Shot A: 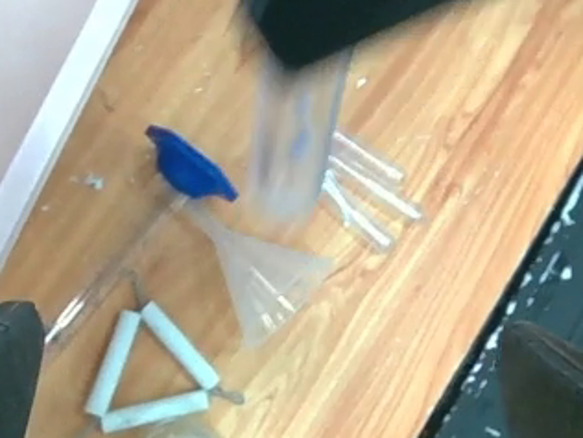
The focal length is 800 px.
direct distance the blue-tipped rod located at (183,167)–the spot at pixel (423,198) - 5.8 in
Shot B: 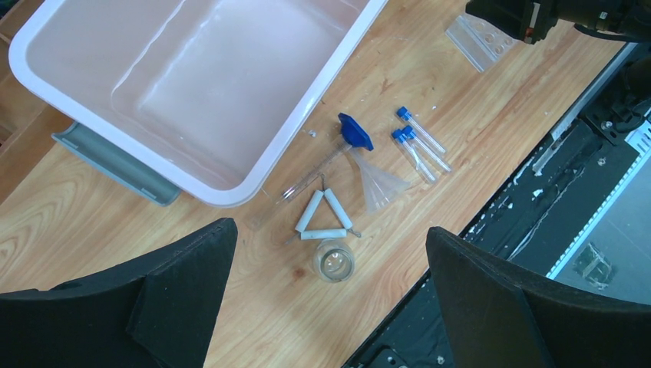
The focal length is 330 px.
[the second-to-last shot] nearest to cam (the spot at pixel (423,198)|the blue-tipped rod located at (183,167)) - the blue-tipped rod located at (183,167)
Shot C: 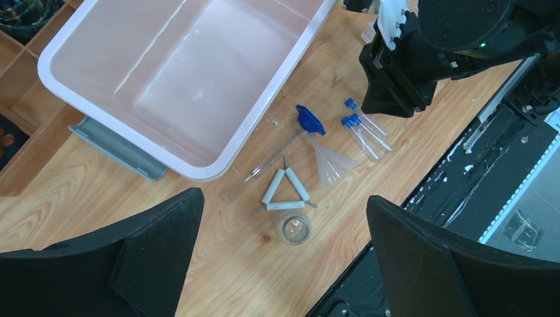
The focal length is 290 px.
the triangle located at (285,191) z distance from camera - 16.6 in
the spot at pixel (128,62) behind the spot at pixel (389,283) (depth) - 9.9 in
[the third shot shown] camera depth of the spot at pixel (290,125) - 17.1 in
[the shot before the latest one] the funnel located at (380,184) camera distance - 16.5 in
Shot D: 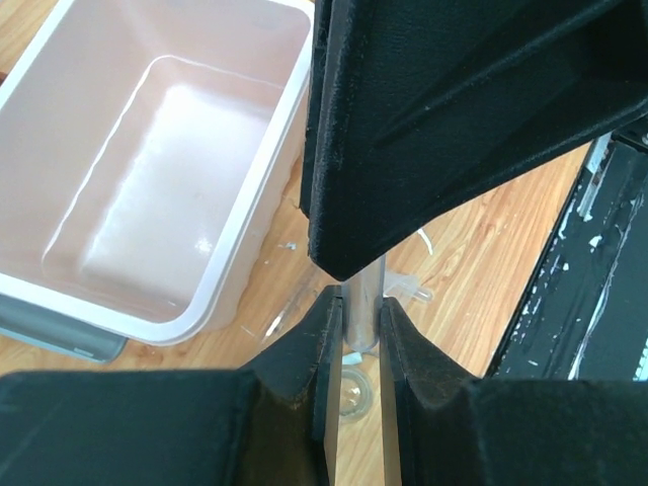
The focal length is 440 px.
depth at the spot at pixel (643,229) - 16.7 in
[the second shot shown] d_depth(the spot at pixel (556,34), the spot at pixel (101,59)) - 6.2 in
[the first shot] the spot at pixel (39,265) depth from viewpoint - 16.2 in
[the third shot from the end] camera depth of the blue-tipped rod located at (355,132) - 14.9 in
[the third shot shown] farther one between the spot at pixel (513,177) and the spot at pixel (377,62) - the spot at pixel (513,177)
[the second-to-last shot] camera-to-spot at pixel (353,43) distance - 18.1 in
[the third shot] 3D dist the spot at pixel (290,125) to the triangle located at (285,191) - 4.0 in
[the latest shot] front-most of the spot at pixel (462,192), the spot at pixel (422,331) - the spot at pixel (462,192)
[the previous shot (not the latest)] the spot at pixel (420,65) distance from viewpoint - 10.9 in
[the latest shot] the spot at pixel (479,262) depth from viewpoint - 16.9 in
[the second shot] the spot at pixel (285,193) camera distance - 15.9 in
